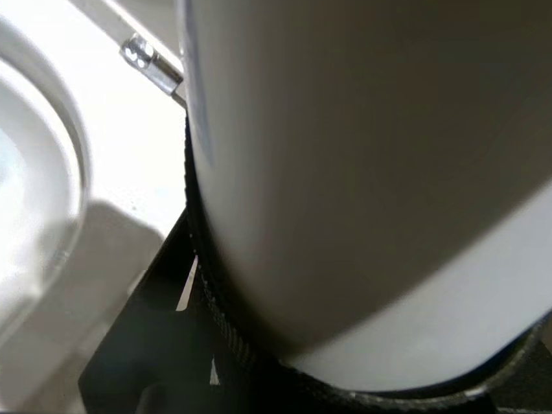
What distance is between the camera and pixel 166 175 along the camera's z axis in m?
0.38

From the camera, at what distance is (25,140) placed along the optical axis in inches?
16.83

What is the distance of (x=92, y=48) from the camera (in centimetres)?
36.1

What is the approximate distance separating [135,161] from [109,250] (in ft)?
0.27

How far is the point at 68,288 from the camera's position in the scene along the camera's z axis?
33.0 centimetres

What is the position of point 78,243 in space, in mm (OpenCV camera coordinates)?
(-162, 30, 338)

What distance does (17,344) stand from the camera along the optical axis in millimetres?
308

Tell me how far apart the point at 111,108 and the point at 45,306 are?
172 mm

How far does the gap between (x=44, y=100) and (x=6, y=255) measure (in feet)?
0.52

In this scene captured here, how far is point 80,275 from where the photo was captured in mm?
335

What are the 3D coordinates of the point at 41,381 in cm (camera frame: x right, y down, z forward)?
(-17.8, 13.3, 31.1)

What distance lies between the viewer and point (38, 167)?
430 mm

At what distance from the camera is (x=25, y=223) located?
0.43m

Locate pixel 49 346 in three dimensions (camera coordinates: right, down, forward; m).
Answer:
(-0.175, 0.108, 0.317)

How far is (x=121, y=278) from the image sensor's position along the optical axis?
13.78 inches

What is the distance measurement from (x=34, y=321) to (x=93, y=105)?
0.18m

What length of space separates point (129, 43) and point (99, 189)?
5.11 inches

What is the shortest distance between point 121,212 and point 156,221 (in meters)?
0.03
